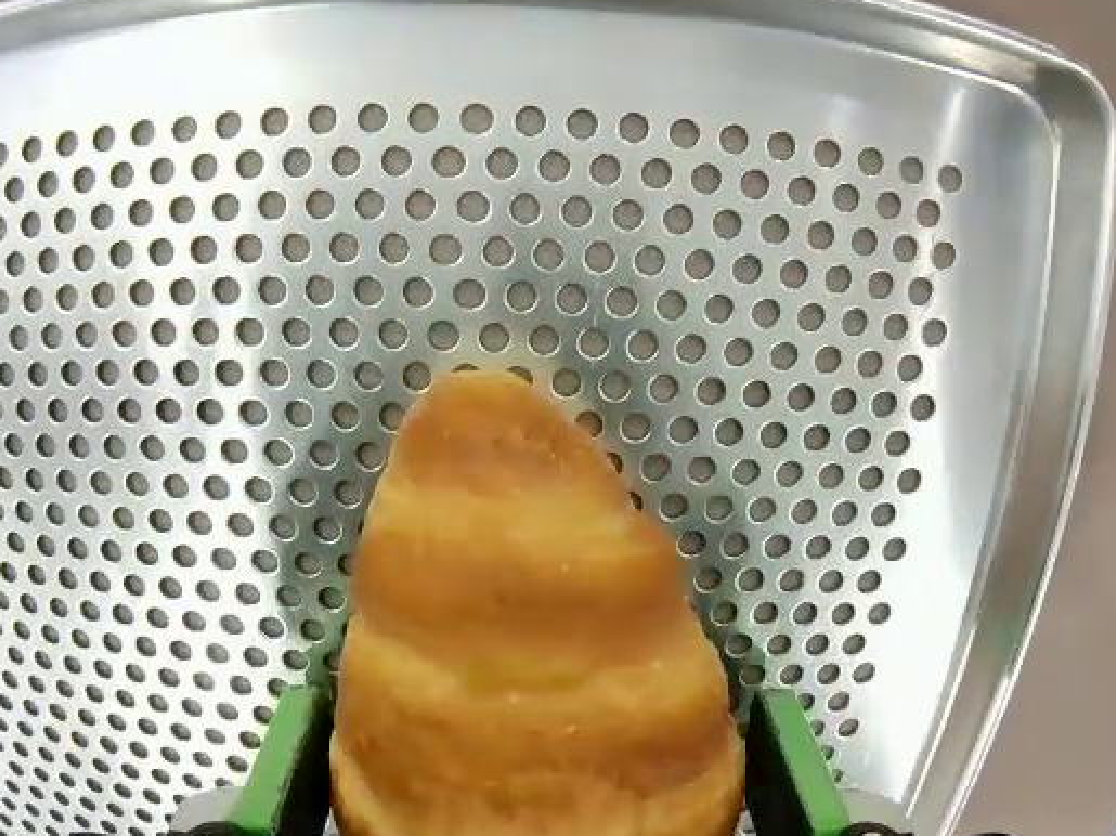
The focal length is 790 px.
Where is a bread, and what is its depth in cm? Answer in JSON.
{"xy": [540, 765], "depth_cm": 10.1}
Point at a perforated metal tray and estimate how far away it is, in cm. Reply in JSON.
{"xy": [178, 219], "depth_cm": 11.8}
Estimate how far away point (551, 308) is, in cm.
12.4
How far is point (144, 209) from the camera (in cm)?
11.7
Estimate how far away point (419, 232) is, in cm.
11.9
